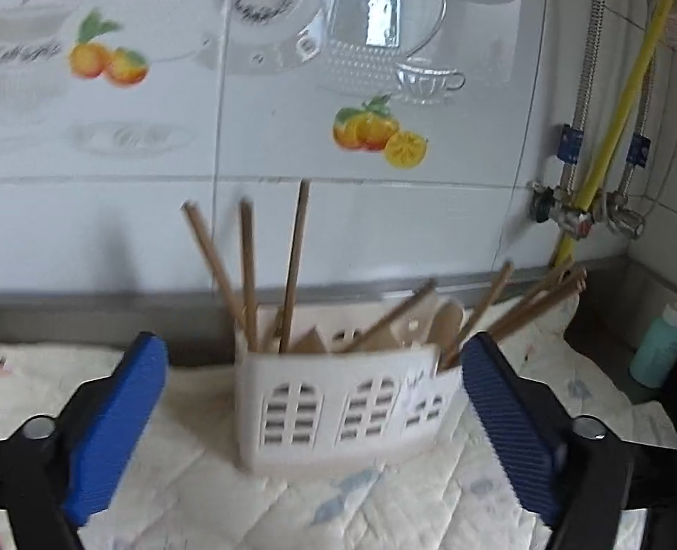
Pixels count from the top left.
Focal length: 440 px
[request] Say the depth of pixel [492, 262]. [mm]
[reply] Approximately 517 millimeters
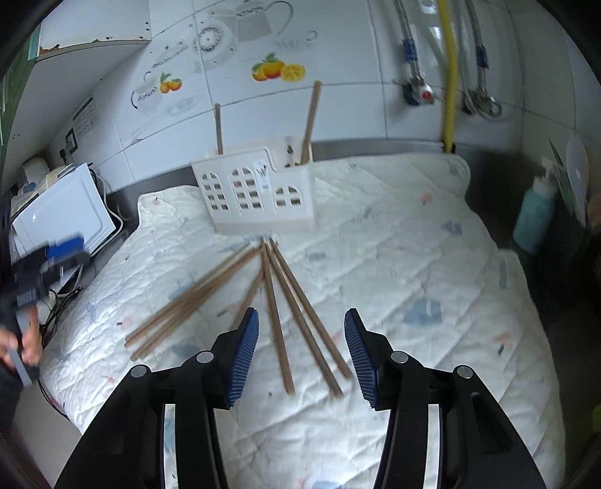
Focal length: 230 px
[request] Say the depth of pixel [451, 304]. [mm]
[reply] Approximately 206 millimeters
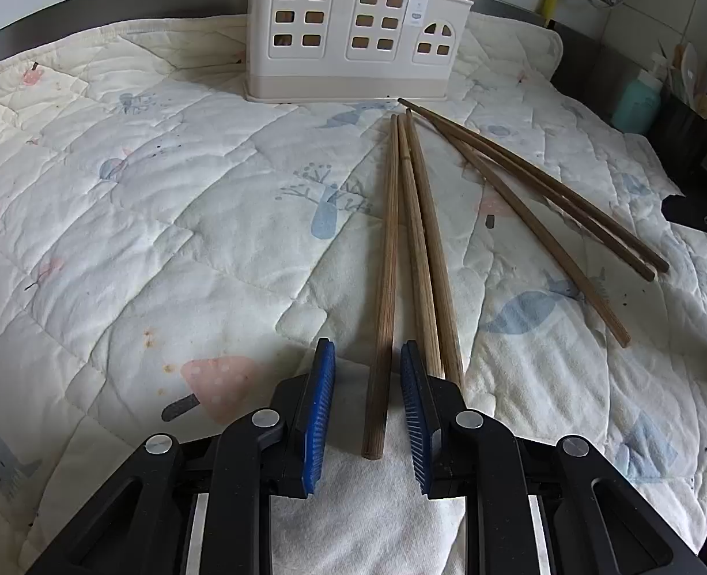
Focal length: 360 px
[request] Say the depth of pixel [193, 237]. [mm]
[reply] Approximately 153 millimeters
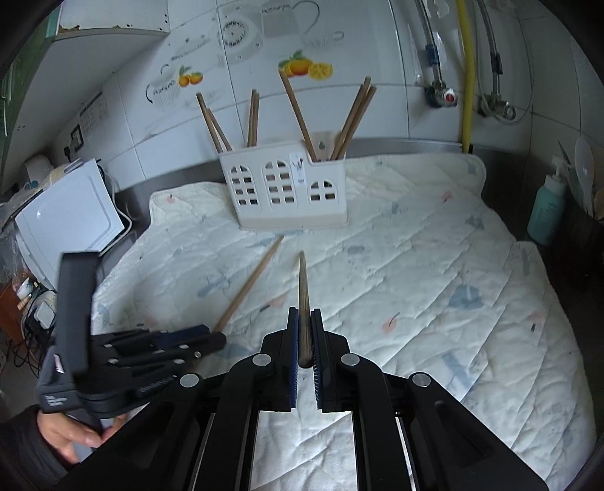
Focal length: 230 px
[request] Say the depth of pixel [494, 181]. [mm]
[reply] Approximately 347 millimeters
